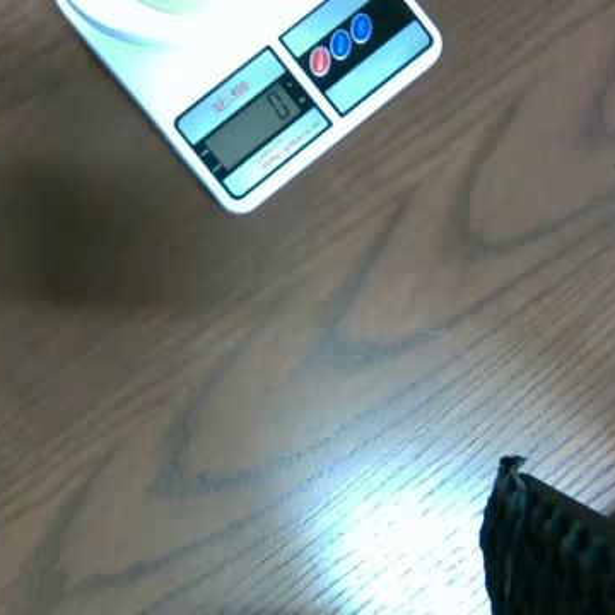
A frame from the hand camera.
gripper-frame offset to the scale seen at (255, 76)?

right: 1.5 centimetres; up: 5.3 centimetres; forward: 25.0 centimetres

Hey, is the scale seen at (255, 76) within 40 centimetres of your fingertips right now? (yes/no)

yes

